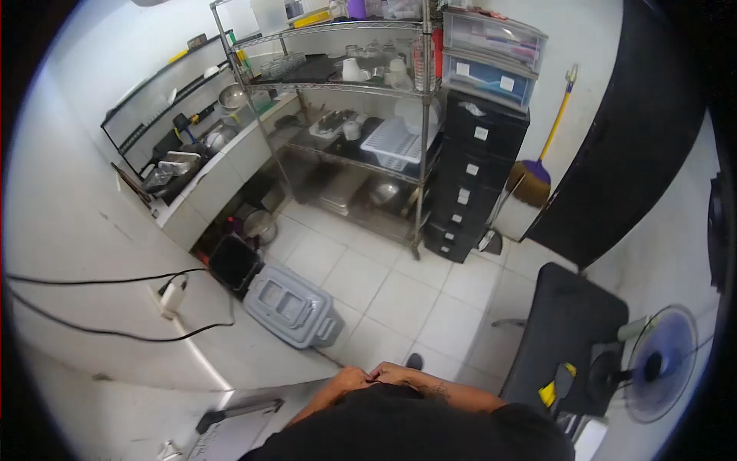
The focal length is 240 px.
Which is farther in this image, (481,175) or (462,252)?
(462,252)

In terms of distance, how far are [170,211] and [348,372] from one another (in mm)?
1335

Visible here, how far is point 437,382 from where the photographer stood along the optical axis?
0.464m

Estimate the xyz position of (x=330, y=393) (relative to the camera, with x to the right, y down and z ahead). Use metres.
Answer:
(-0.084, 0.372, 0.455)

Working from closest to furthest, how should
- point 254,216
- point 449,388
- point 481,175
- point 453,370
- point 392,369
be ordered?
point 449,388 → point 392,369 → point 481,175 → point 453,370 → point 254,216

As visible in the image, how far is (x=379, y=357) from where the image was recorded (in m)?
1.426

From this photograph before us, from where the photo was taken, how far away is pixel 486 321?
135.5cm

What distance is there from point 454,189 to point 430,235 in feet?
1.598

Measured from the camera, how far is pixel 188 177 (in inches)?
45.50

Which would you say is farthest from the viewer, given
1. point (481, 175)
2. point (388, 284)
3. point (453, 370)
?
point (388, 284)

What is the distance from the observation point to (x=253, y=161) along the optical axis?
4.983 feet

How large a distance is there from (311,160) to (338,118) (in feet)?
1.601

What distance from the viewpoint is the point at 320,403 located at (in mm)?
428

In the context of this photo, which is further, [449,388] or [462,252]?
[462,252]

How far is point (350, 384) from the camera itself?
19.44 inches

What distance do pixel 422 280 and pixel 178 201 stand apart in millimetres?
1696

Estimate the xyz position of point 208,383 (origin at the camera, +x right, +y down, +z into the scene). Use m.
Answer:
(-0.256, 0.244, 0.262)

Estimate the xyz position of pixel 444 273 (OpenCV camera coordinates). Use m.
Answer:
(0.564, 0.290, 1.622)

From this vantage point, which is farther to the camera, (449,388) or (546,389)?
(546,389)

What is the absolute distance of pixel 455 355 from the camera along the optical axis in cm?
131.3

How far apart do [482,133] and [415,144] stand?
46.9 cm

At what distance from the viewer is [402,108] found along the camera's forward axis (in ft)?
4.138

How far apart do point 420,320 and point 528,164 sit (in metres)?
1.228
